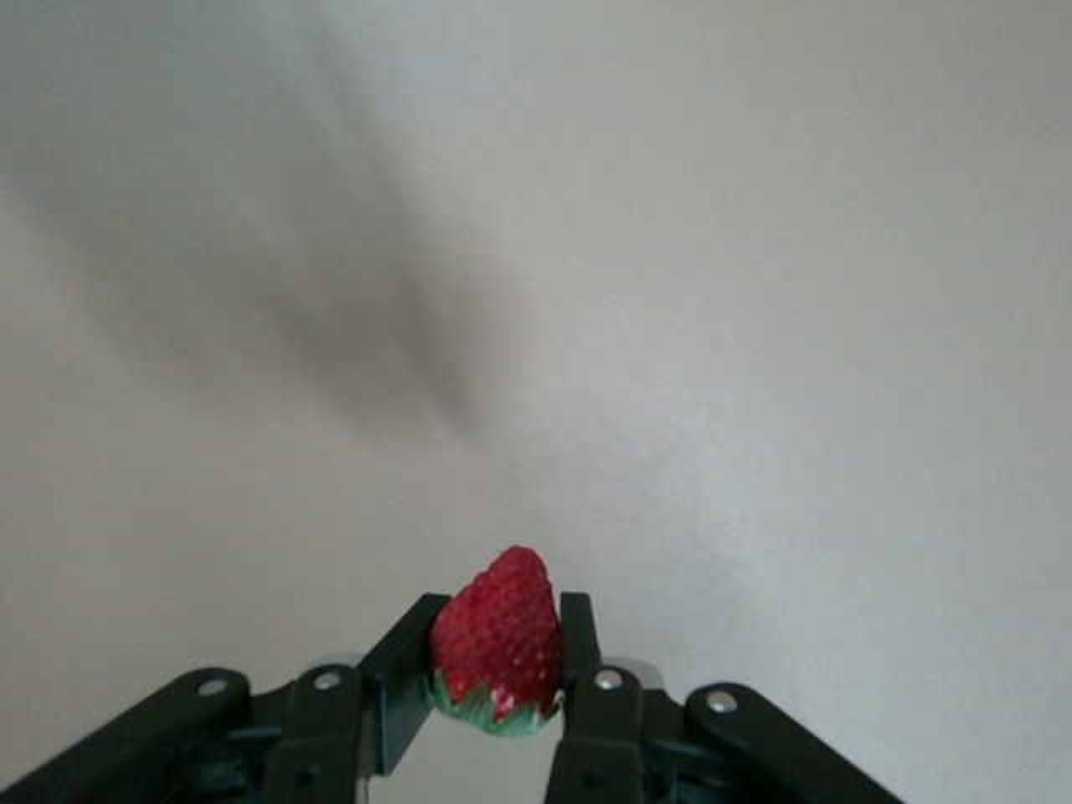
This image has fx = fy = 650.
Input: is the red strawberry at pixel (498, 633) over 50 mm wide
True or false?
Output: false
